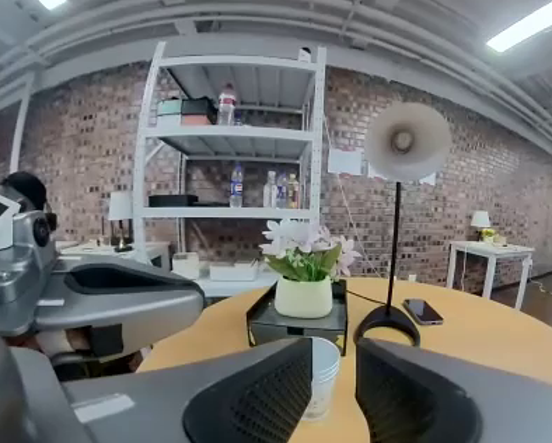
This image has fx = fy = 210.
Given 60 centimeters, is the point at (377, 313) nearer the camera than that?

yes

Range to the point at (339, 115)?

165.4 centimeters from the camera.

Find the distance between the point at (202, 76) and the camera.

It's 120.7 centimeters away.

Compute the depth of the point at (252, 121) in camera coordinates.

I'd estimate 165.4 centimeters.

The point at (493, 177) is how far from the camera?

It's 166.5 centimeters away.

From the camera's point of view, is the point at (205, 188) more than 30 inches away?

yes

